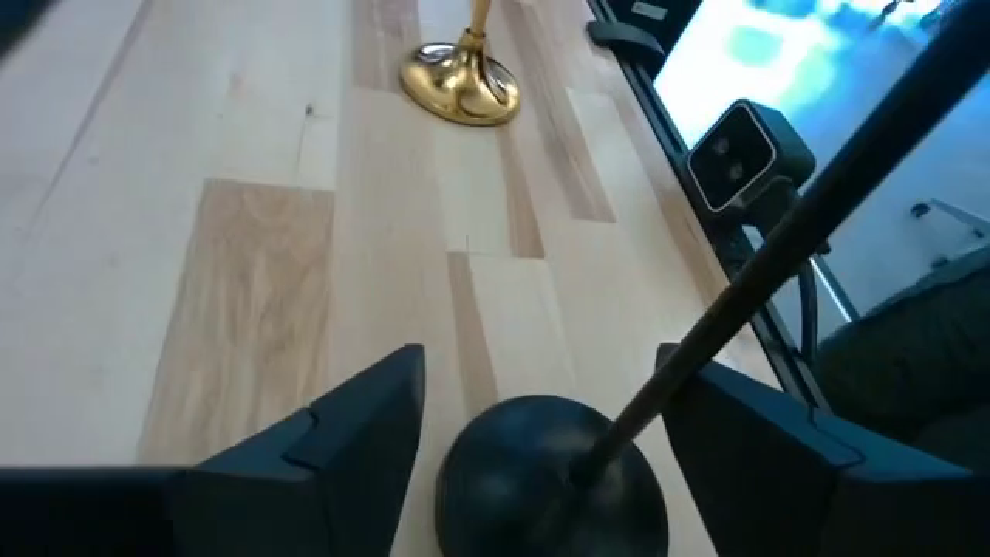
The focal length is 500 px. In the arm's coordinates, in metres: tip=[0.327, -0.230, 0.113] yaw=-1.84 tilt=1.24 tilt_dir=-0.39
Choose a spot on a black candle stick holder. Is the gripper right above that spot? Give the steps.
Black candle stick holder: pixel (549, 474)
Going straight down, the gripper lands at: (452, 510)
Offset right in the image ≈ 0.026 m
Offset up in the image ≈ 0.009 m
Image right, in the arm's axes = (cos(yaw), sin(yaw)) = (cos(-1.84), sin(-1.84)) = (-0.266, -0.964)
Image up, in the arm's axes = (-sin(yaw), cos(yaw)) = (0.964, -0.266)
Move = offset right × image right + offset up × image up = 0.026 × (-0.266, -0.964) + 0.009 × (0.964, -0.266) = (0.002, -0.027) m
Target = tip + move = (0.327, -0.230) + (0.002, -0.027) = (0.329, -0.257) m
Distance to move = √(0.002² + (-0.027)²) = 0.027 m
Lined up (within 0.02 m)? 0.027 ≥ 0.02, so no
